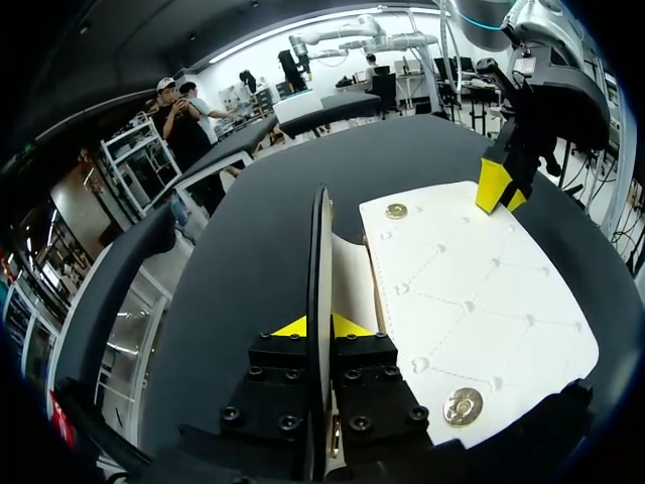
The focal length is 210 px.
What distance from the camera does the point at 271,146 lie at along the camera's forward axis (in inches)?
172.62

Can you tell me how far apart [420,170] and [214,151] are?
186.7 cm

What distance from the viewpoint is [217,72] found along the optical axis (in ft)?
12.401

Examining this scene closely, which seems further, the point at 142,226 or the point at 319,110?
the point at 319,110

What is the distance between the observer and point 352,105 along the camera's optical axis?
1.217 meters

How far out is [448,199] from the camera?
0.176m

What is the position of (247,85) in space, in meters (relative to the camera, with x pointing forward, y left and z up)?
(3.866, 1.777, 3.667)

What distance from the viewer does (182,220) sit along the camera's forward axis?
283.8 centimetres

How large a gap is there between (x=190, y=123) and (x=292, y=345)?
2252 mm

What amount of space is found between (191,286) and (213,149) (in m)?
2.018

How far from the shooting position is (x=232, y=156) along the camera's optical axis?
122.1cm

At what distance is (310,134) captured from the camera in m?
1.442

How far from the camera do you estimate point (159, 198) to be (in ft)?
9.159

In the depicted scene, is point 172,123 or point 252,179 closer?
point 252,179

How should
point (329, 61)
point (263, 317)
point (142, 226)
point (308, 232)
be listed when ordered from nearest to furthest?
1. point (263, 317)
2. point (308, 232)
3. point (142, 226)
4. point (329, 61)

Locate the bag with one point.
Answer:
(474, 304)

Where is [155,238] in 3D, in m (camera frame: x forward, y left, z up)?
(0.759, 0.762, 0.005)

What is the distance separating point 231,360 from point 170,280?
219.9 cm
